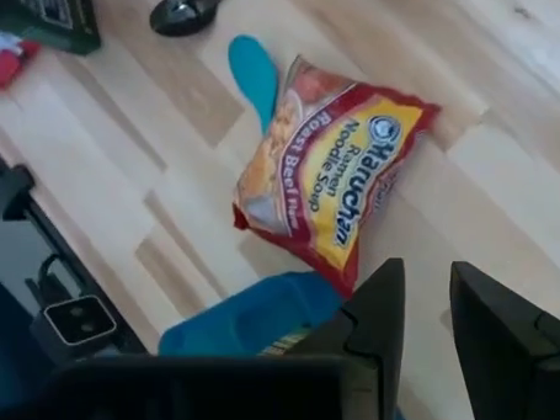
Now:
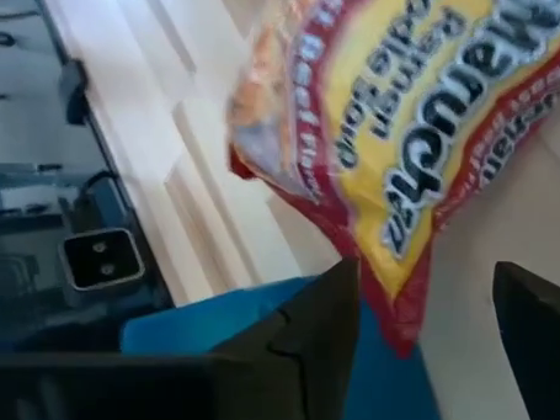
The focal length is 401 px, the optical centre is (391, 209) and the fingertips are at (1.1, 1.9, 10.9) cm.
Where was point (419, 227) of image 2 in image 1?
[353, 230]
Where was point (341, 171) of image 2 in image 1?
[311, 214]
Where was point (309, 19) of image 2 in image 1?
[288, 148]
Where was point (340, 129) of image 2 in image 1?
[310, 195]
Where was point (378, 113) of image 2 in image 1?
[329, 186]
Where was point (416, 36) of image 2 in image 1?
[341, 155]
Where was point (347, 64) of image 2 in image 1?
[312, 167]
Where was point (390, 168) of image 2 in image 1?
[337, 208]
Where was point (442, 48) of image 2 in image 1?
[352, 159]
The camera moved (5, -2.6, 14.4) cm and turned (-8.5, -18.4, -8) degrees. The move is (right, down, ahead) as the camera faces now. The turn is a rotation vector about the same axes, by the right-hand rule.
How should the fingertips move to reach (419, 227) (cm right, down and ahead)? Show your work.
Same point in image 1: (353, 230)
Lens distortion: small
Without the rotation = (353, 230) rotated by (8.5, 18.4, 8) degrees = (485, 173)
Disparity in x = 485 - 419 = 66 px
Pixels from centre = 485 - 391 = 94 px
Depth = (focal length × move right - pixels from centre × move ahead) / disparity = (401 × 5 - 94 × 14.4) / 66 = (2005 - 1353.6) / 66 = 651.4 / 66 = 9.9 cm
Right of the camera = (x - centre x) × depth / focal length = (419 - 391) × 9.9 / 401 = 0.7 cm
Down from the camera = (y - centre y) × depth / focal length = (227 - 209) × 9.9 / 401 = 0.4 cm
Offset = (right, down, depth) - fingertips = (0.7, 0.4, 9.9) - (1.1, 1.9, 10.9) = (-0.4, -1.5, -1.0) cm
Between the fingers? maybe
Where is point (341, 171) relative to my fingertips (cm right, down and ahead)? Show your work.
Same point in image 1: (311, 214)
Lens distortion: small
Without the rotation = (311, 214) rotated by (8.5, 18.4, 8) degrees = (445, 152)
Disparity in x = 445 - 341 = 104 px
Pixels from centre = 445 - 391 = 54 px
Depth = (focal length × move right - pixels from centre × move ahead) / disparity = (401 × 5 - 54 × 14.4) / 104 = (2005 - 777.6) / 104 = 1227.4 / 104 = 11.8 cm
Right of the camera = (x - centre x) × depth / focal length = (341 - 391) × 11.8 / 401 = -1.5 cm
Down from the camera = (y - centre y) × depth / focal length = (171 - 209) × 11.8 / 401 = -1.1 cm
Offset = (right, down, depth) - fingertips = (-1.5, -1.1, 11.8) - (1.1, 1.9, 10.9) = (-2.6, -3.0, 0.9) cm
Between the fingers? no
